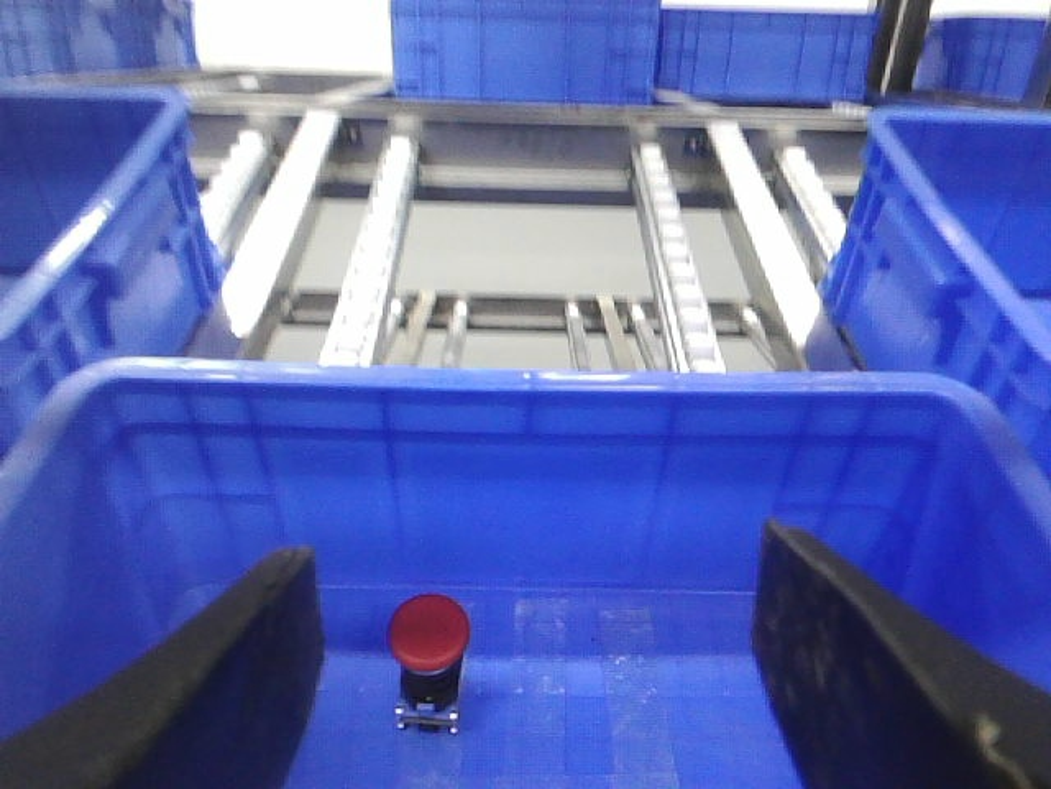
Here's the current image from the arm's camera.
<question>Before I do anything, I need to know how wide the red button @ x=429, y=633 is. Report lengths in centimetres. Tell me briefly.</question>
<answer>The width of the red button @ x=429, y=633 is 4 cm.</answer>
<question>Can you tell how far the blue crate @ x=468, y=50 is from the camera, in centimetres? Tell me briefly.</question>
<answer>The distance from the camera to the blue crate @ x=468, y=50 is 129 cm.</answer>
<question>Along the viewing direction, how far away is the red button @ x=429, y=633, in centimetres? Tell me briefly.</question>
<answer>In camera coordinates, the red button @ x=429, y=633 has a depth of 38 cm.</answer>
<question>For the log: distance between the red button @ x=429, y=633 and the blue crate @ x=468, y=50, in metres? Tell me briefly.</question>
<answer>The blue crate @ x=468, y=50 lies at a distance from the red button @ x=429, y=633 of about 1.12 m.</answer>
